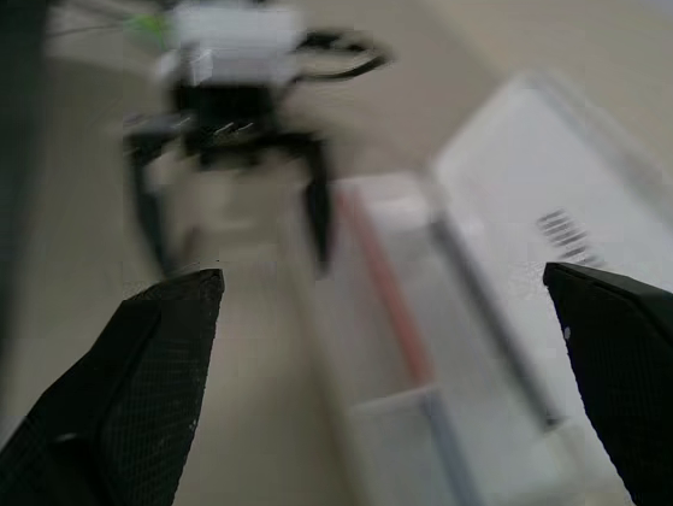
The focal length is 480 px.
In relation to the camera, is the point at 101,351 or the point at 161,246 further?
the point at 161,246

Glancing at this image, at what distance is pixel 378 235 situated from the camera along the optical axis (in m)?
0.279

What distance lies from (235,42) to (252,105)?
0.036m

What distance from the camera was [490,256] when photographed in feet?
0.873

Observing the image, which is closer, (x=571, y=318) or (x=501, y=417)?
(x=571, y=318)

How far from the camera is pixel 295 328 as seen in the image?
238 millimetres

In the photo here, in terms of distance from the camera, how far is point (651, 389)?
0.219 ft

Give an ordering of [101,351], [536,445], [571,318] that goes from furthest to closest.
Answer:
[536,445]
[571,318]
[101,351]

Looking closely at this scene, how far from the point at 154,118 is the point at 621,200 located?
8.95 inches

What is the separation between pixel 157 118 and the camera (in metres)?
0.225

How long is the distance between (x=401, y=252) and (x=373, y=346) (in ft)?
0.205

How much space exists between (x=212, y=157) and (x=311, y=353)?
0.356 ft

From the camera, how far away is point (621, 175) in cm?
22.5

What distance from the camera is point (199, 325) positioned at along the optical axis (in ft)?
0.293

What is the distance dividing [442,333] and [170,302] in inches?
7.22

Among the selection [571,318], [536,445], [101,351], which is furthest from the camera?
[536,445]

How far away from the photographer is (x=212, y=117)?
0.213 metres

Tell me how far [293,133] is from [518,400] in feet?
0.551

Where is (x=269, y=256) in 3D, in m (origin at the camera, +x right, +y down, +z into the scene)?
(-0.037, 0.002, 0.264)

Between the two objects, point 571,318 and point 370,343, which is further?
point 370,343

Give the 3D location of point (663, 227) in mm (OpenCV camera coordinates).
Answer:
(149, -12, 210)

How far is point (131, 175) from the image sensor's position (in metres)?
0.222

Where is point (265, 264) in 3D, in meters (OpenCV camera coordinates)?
(-0.039, 0.006, 0.261)
